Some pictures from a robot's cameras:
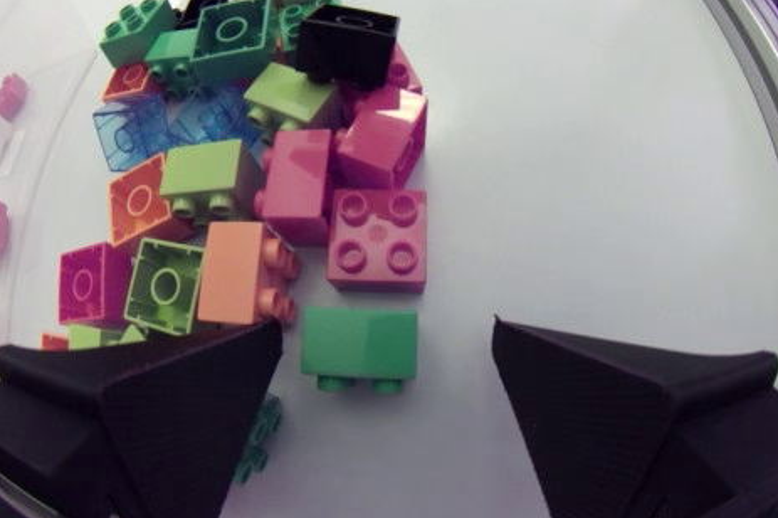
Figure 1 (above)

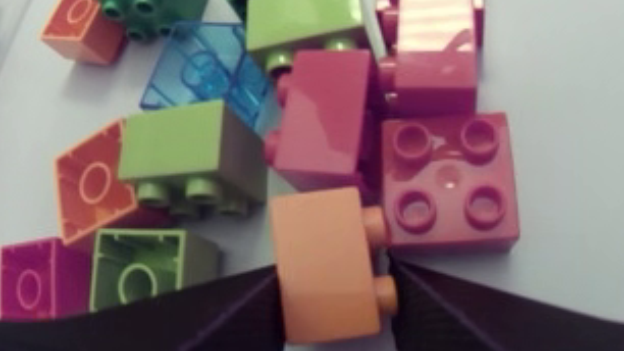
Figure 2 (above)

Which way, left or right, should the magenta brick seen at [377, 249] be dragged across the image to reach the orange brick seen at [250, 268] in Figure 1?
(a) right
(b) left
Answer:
b
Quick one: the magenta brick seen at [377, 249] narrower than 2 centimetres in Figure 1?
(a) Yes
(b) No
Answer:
b
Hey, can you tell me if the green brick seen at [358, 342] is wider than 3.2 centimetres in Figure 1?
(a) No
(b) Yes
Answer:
a
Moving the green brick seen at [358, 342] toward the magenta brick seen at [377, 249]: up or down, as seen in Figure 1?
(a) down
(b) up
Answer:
b
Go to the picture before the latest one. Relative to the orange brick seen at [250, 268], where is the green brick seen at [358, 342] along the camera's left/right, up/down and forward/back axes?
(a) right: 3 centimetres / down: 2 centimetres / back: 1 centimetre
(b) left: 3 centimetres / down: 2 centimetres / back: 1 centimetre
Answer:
a
